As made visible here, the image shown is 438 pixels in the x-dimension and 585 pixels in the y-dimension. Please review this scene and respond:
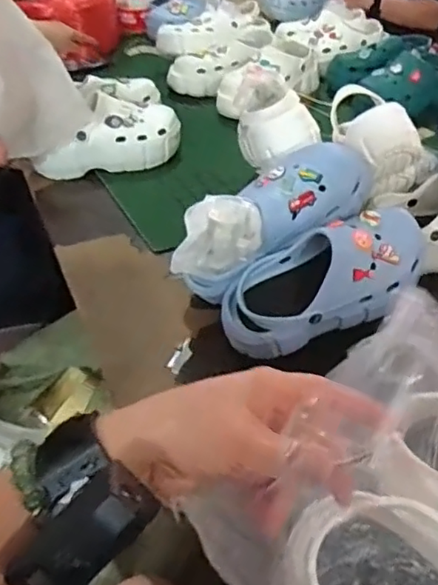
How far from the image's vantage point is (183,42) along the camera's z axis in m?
1.247

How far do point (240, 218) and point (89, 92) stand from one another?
452 millimetres

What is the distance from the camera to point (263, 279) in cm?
68.2

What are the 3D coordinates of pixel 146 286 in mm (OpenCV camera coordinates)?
(-106, -11, 907)

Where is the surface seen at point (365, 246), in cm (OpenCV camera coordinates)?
(16.4, -5.2, 64.3)

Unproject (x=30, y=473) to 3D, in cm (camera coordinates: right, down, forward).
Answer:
(-9.7, 9.4, 33.4)

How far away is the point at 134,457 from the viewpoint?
1.067 feet

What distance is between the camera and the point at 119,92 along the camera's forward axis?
3.479 feet

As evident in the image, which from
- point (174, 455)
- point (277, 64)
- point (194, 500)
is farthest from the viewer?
point (277, 64)

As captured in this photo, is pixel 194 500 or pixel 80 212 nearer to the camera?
pixel 194 500

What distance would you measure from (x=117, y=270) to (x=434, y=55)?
83.1 centimetres

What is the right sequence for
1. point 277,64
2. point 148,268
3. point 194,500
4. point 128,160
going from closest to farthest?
point 194,500 → point 148,268 → point 128,160 → point 277,64

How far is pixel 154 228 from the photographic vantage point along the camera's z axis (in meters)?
0.976

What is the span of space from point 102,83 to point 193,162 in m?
0.209

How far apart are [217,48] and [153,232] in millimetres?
481

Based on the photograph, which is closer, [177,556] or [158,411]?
[158,411]

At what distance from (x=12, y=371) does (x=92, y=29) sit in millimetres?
909

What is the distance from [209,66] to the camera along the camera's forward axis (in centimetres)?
120.1

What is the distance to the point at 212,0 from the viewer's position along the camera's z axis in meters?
1.334

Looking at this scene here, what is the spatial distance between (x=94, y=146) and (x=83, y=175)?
0.052m

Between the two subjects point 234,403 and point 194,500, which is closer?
point 234,403

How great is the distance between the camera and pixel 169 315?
0.909 meters

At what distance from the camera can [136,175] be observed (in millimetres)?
1015
